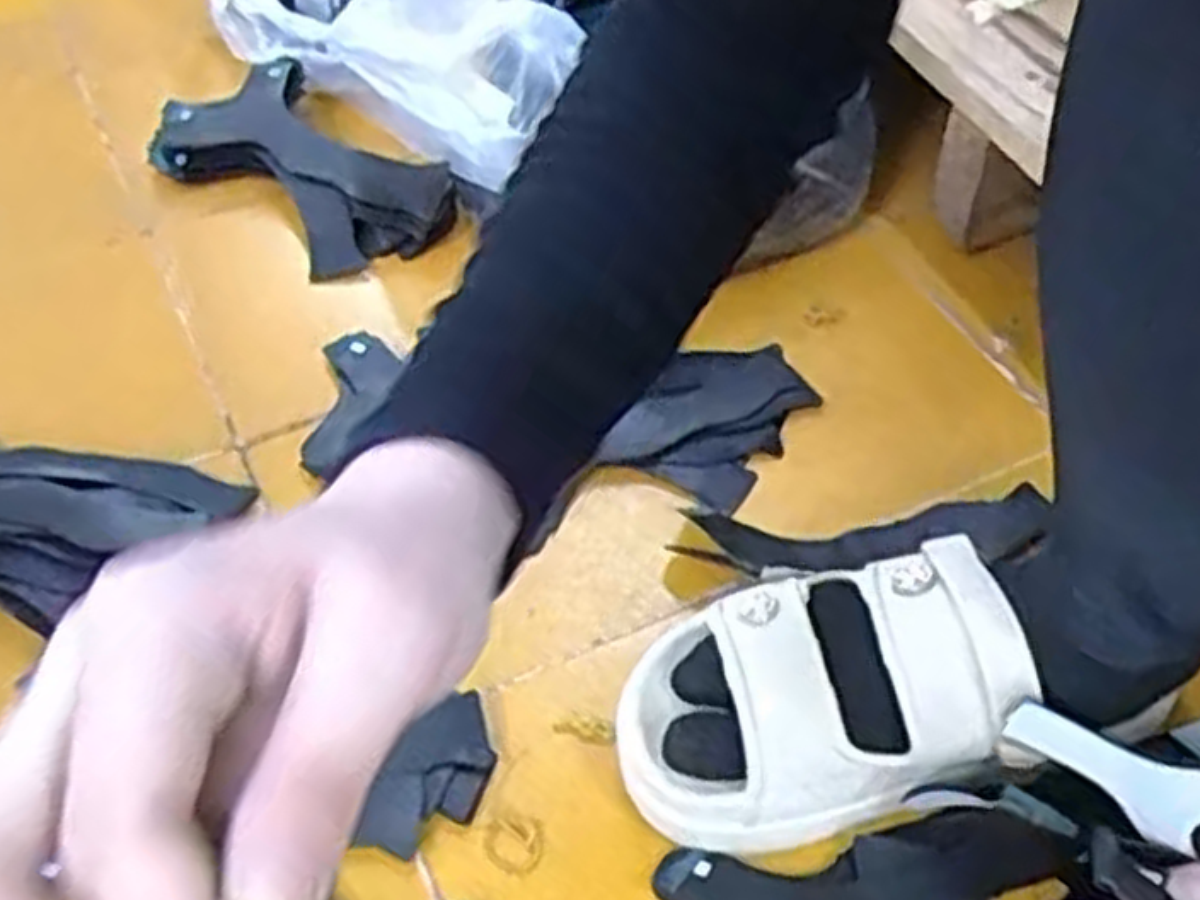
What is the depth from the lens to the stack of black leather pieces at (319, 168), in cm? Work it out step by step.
Edge pixels: (178, 102), (409, 260)
Real size parallel to the image plane ≈ 18.0 cm
Size in pixels = √((409 - 178)² + (260 - 102)²) = 280 px
Focal length ≈ 1220 px
Depth = focal length · real size / size in pixels = 1220 · 18.0 / 280 = 78.4 cm
